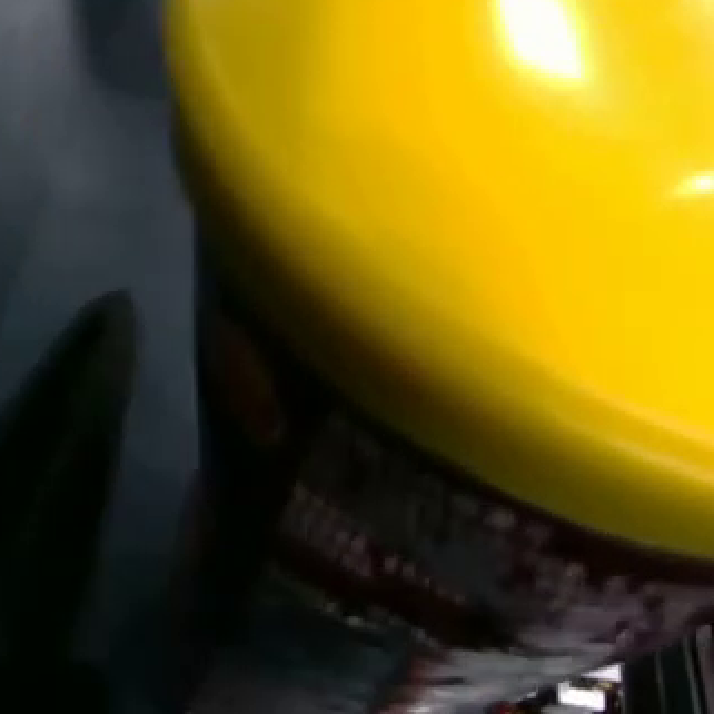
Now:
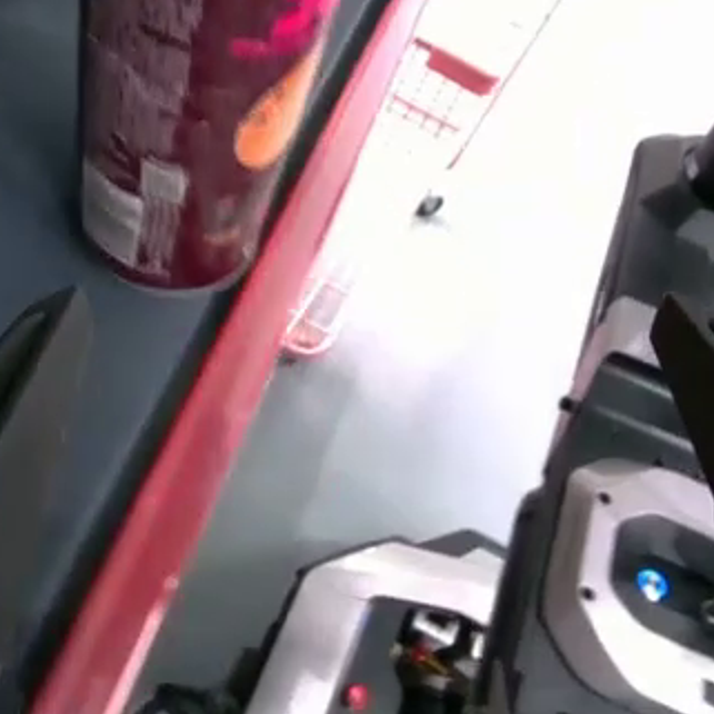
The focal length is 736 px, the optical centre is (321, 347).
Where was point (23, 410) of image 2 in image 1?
on the gripper
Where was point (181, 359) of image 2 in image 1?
out of view
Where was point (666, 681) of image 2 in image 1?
out of view
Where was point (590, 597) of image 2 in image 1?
out of view
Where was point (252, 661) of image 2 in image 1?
out of view
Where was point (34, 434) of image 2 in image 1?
on the gripper
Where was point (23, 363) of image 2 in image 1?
on the gripper
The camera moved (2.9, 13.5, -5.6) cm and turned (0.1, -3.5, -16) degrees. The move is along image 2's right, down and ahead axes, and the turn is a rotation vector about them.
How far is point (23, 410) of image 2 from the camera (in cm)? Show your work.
In image 1: it moves with the camera, so can't triangulate
Estimated depth ≈ 9.7 cm
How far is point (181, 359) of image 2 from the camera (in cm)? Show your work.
In image 1: out of view, so can't triangulate
Estimated depth ≈ 24.1 cm
